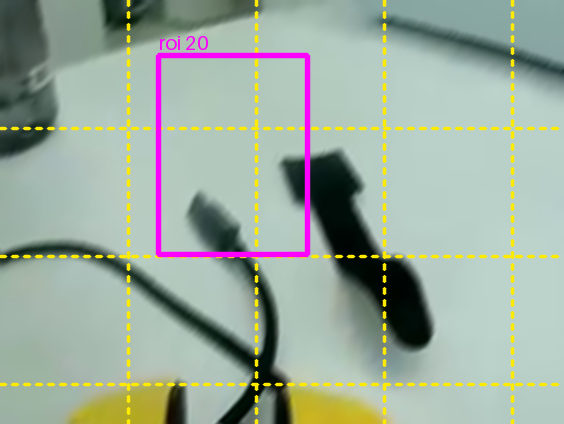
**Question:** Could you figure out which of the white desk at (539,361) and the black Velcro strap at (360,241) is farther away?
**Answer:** the black Velcro strap

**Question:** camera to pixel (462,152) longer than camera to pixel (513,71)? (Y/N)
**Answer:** N

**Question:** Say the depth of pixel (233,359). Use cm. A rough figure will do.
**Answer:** 15 centimeters

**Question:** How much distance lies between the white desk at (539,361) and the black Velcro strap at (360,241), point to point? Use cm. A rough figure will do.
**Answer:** 9 centimeters

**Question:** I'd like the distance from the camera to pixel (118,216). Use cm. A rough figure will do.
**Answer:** 21 centimeters

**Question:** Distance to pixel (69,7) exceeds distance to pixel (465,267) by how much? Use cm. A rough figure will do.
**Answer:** 139 centimeters

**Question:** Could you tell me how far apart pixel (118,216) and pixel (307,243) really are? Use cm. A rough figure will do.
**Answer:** 9 centimeters

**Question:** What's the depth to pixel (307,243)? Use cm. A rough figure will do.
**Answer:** 20 centimeters

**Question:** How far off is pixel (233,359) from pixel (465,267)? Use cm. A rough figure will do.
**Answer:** 11 centimeters

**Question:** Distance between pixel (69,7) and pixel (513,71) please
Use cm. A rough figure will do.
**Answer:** 176 centimeters

